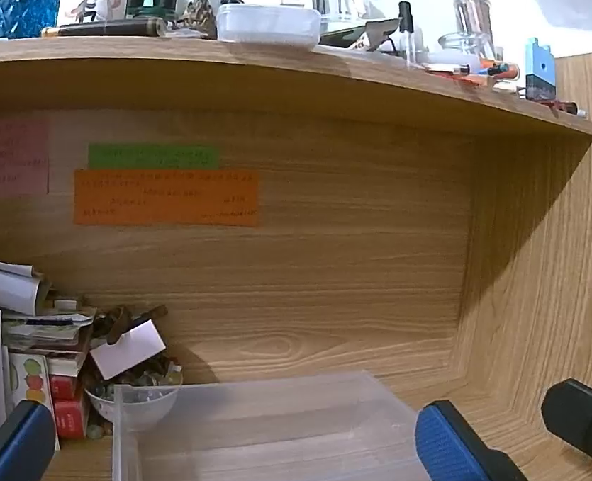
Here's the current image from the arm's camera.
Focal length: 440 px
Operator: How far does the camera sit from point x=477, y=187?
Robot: 23.2 in.
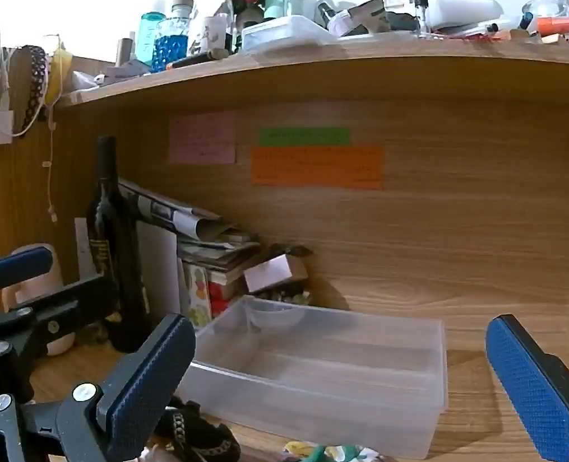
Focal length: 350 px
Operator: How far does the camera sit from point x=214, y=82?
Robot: 13.2 in.
